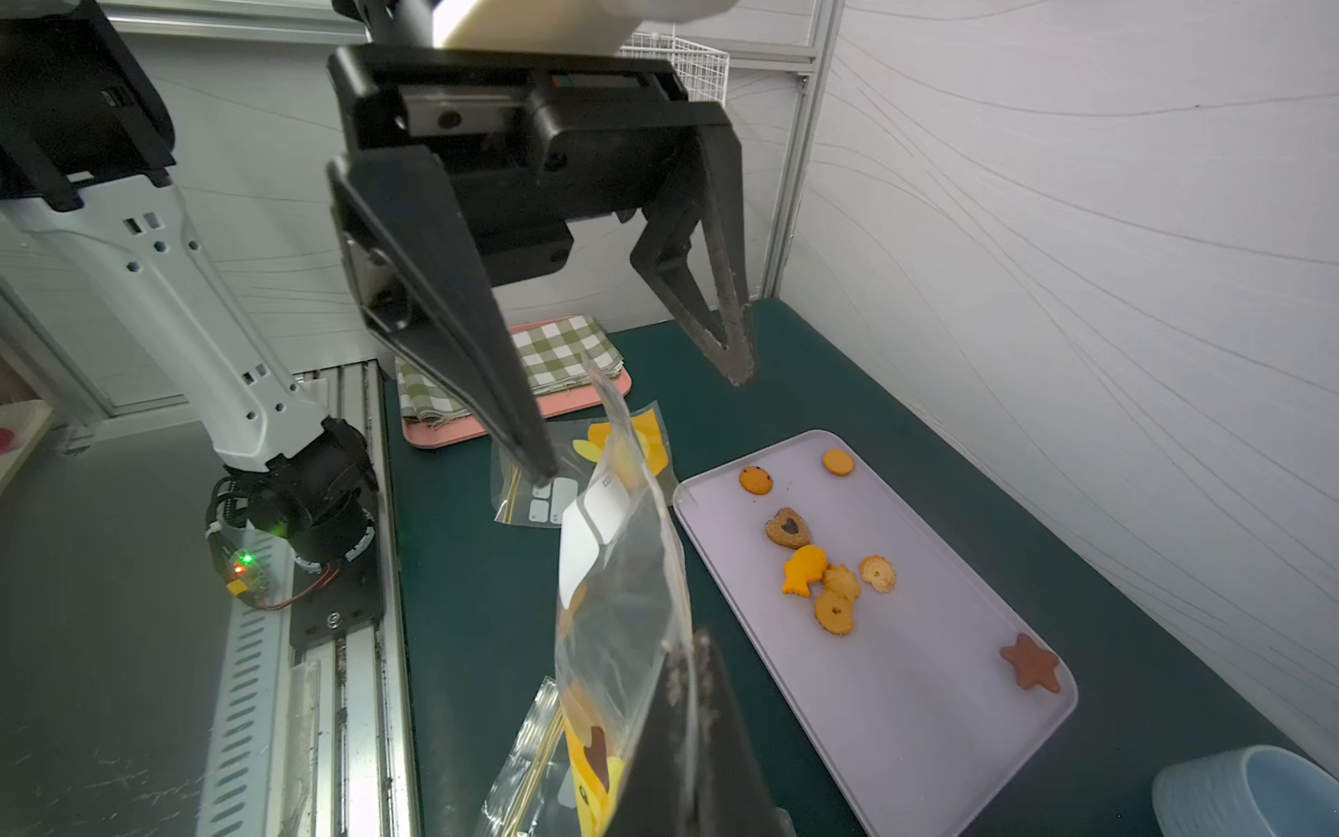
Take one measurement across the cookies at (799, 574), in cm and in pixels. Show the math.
True size ≈ 6.4 cm
Edges: (785, 593), (821, 549)
Apparent size = √((821 − 785)² + (593 − 549)²) = 57 px
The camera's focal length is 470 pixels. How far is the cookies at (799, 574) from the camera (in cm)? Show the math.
Depth = focal length × true size / apparent size = 470 × 6.4 / 57 = 52.8 cm
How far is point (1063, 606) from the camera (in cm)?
54.1
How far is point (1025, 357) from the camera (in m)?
0.609
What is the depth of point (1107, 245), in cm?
51.0
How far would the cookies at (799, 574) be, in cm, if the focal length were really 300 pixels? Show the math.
Depth = focal length × true size / apparent size = 300 × 6.4 / 57 = 33.7 cm
